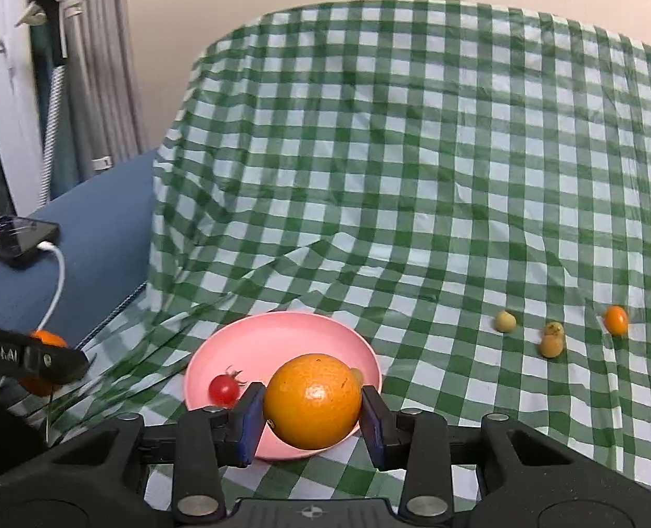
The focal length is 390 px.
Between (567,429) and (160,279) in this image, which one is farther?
(160,279)

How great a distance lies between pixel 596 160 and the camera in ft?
1.758

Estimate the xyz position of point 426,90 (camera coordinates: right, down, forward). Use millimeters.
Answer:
(181, -312, 631)

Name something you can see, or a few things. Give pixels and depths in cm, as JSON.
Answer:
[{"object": "green-and-white checked cloth", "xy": [422, 188], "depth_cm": 62.0}]

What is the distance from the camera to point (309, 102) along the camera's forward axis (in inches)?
26.89

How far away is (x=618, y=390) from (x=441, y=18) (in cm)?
67.0

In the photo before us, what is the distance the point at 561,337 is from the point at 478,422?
176mm

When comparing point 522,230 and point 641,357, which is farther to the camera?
point 522,230

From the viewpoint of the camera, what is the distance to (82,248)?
401 mm

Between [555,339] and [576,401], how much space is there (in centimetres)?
8.9

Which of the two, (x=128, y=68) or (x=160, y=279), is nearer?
(x=160, y=279)

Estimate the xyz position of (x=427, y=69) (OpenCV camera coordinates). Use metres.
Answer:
(0.185, -0.357, 0.627)

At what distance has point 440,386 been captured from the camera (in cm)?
38.9

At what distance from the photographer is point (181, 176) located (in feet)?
1.880

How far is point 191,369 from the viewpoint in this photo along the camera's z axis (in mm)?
379

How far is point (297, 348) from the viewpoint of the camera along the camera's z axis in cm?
43.9

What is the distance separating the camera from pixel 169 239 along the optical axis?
1.706 ft

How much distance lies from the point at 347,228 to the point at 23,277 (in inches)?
19.29
